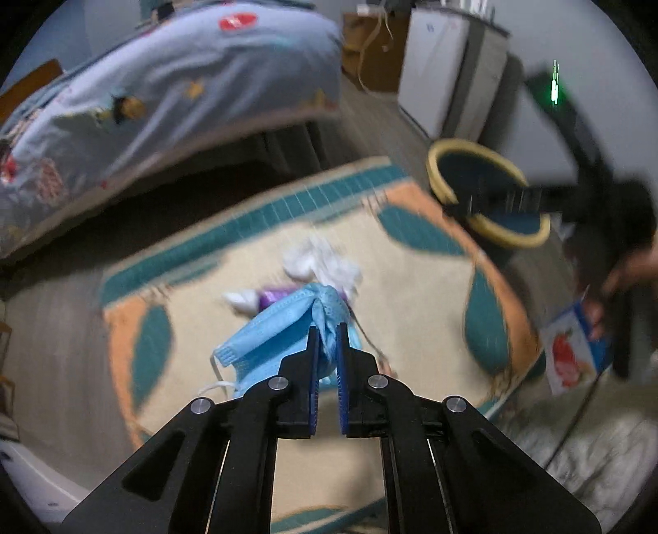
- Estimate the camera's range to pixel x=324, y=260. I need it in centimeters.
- 28.8 cm
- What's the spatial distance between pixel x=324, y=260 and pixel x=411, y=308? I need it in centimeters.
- 11.3 cm
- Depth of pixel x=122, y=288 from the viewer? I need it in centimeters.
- 26.4 cm
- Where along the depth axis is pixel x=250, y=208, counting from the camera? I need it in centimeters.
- 33.3 cm
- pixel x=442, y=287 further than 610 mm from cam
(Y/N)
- N
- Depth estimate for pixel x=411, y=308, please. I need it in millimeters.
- 272 mm
